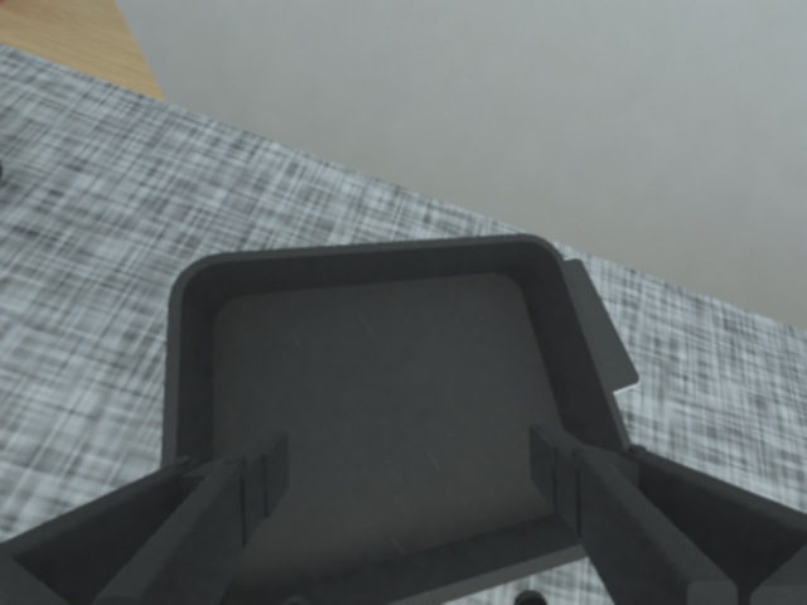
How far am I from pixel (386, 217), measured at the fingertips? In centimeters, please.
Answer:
around 26.3 cm
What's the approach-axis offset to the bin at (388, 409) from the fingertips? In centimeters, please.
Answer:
around 15.0 cm
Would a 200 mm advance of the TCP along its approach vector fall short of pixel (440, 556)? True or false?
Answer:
false
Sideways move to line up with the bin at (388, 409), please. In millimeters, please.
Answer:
left 14 mm
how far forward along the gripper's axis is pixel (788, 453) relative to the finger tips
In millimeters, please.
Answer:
around 207 mm
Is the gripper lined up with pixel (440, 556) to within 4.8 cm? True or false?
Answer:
false
